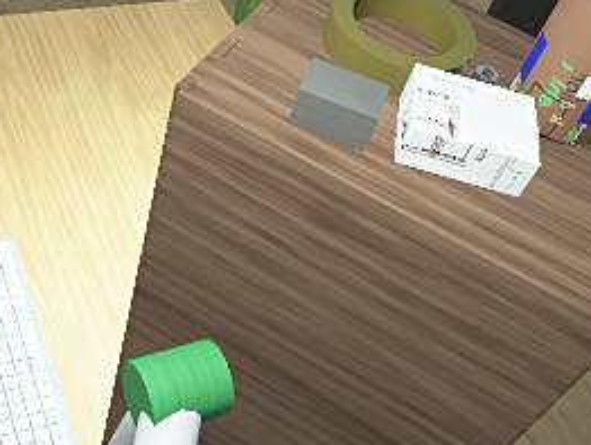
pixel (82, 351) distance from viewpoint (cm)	106.2
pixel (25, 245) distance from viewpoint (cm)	115.0
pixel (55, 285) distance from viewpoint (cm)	111.8
